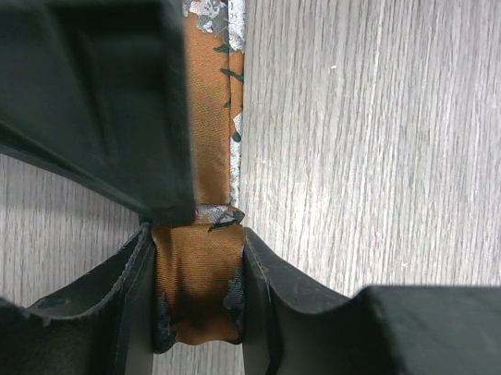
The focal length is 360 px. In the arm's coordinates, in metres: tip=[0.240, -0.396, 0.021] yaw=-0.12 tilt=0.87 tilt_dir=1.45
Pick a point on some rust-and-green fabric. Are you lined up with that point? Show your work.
Rust-and-green fabric: at (200, 280)
Where the gripper would land if lowered straight down: (197, 234)
Error right in the image ≈ 0.002 m
Error up in the image ≈ -0.013 m
Image right, in the arm's axes = (cos(yaw), sin(yaw)) = (cos(-0.12), sin(-0.12)) = (0.993, -0.120)
Image up, in the arm's axes = (-sin(yaw), cos(yaw)) = (0.120, 0.993)
Move = error right * image right + error up * image up = 0.002 * (0.993, -0.120) + (-0.013) * (0.120, 0.993) = (0.000, -0.013) m
Goal = tip + move = (0.240, -0.396) + (0.000, -0.013) = (0.240, -0.409) m
Length of the move = sqrt(0.000^2 + (-0.013)^2) = 0.013 m
Lined up (within 0.02 m)? 0.013 < 0.02, so yes
